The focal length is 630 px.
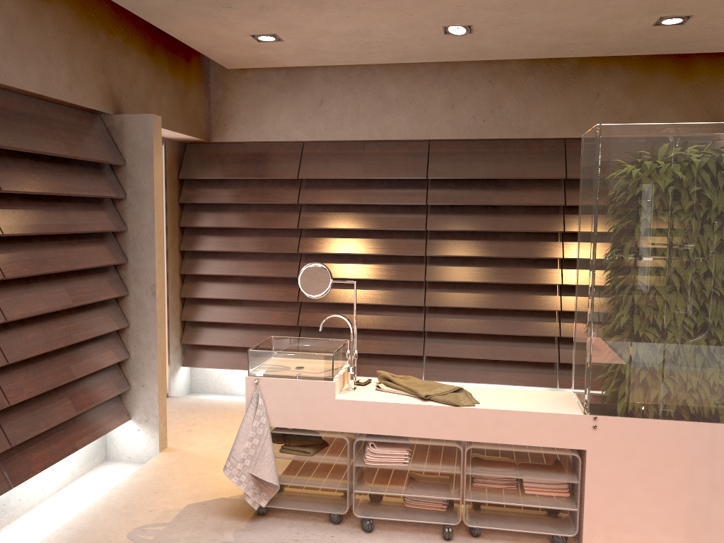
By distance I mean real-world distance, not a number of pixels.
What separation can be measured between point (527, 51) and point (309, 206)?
1.92 meters

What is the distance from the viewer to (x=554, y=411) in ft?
8.80

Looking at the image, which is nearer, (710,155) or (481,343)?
(710,155)

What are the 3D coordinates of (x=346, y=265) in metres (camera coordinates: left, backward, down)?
(0.12, -4.82, -0.05)

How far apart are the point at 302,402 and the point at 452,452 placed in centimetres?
76

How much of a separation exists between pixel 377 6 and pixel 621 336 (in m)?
2.00

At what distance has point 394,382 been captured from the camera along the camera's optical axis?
2.98 meters

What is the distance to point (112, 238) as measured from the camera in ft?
12.0

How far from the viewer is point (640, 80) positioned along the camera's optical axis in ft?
14.3

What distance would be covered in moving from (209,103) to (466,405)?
3333 mm

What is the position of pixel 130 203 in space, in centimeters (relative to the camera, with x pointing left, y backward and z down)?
(135, -366, -39)

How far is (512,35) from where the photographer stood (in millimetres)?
3703

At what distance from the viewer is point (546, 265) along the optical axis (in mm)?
4569

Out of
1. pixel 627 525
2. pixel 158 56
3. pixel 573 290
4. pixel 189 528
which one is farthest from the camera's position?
pixel 573 290

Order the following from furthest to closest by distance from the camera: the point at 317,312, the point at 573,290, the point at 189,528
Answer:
the point at 317,312, the point at 573,290, the point at 189,528

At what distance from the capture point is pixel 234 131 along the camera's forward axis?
4917 mm

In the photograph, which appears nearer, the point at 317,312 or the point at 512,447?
the point at 512,447

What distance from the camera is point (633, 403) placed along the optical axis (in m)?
2.59

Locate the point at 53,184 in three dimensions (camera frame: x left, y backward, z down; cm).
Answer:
(150, -305, -42)

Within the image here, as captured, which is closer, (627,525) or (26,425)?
(627,525)

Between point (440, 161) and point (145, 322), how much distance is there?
2.36 m

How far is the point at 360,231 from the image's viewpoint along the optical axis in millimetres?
4818

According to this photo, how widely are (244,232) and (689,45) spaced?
10.9 ft
